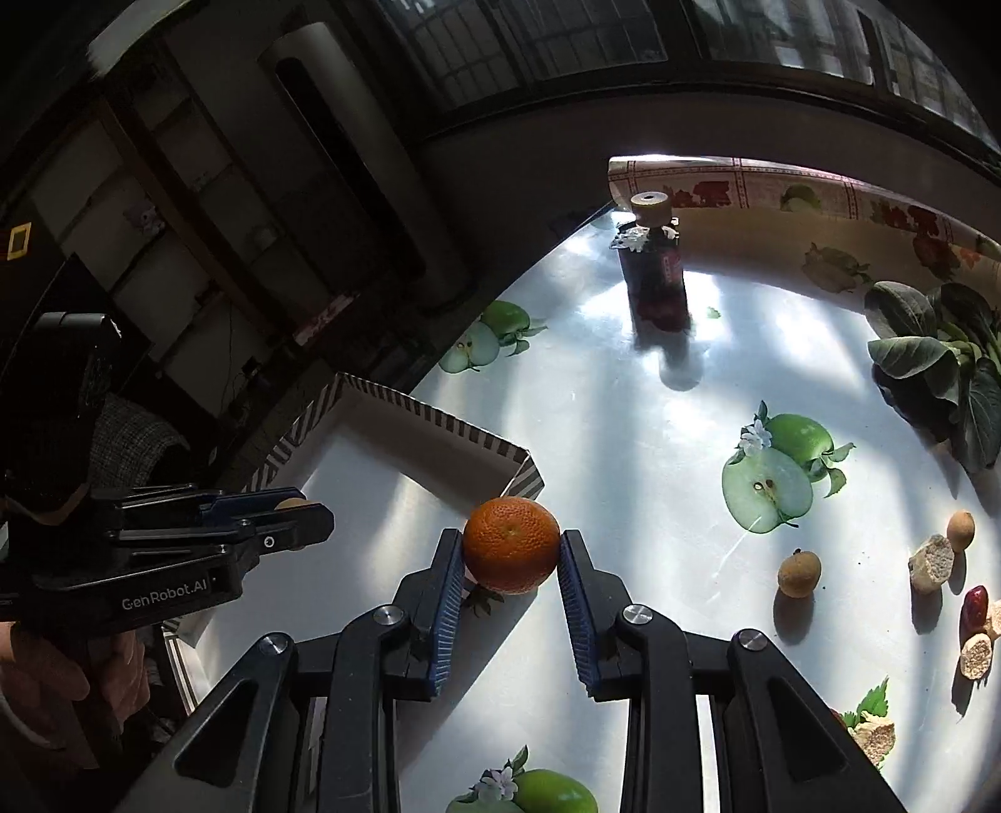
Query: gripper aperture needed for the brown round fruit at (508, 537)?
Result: 2.9 cm
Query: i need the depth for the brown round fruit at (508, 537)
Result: 11.1 cm
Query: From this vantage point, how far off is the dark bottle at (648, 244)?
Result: 27.5 cm
